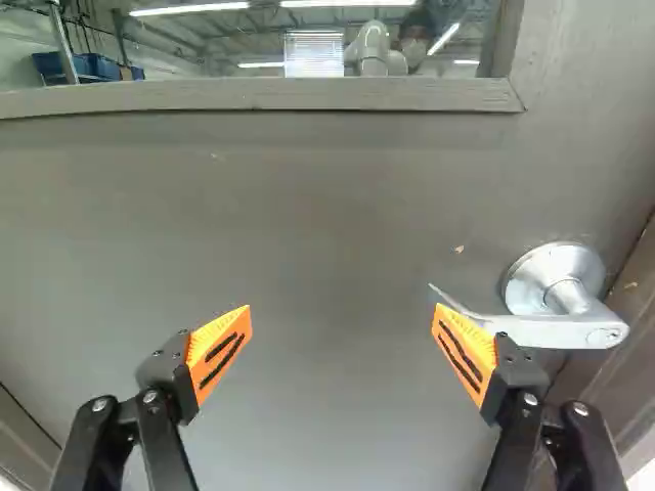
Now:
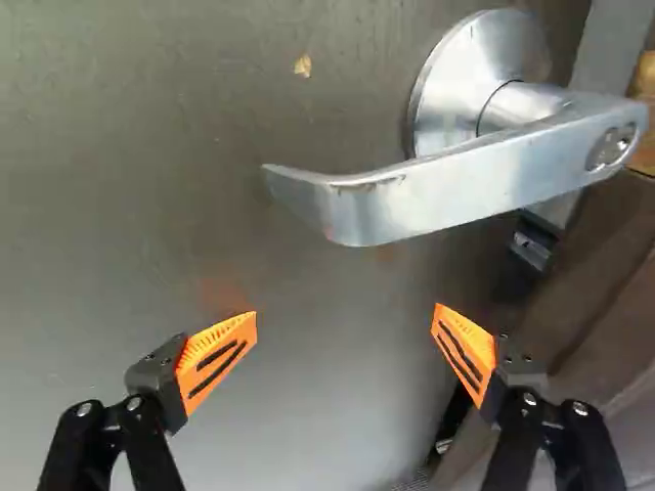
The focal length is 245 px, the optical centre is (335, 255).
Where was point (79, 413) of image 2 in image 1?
on the gripper
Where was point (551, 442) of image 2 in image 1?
on the gripper
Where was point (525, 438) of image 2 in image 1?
on the gripper
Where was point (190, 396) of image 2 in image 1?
on the gripper
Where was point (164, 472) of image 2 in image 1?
on the gripper
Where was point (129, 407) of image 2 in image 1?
on the gripper
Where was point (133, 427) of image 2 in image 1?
on the gripper
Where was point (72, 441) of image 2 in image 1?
on the gripper
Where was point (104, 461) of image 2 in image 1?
on the gripper
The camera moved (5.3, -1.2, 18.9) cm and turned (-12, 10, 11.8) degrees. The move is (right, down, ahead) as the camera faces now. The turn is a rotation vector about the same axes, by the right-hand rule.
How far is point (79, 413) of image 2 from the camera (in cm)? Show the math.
Same point in image 1: it moves with the camera, so can't triangulate
Depth by eye ~ 9.6 cm
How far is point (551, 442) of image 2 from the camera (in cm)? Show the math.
Same point in image 1: it moves with the camera, so can't triangulate
Depth by eye ~ 10.2 cm
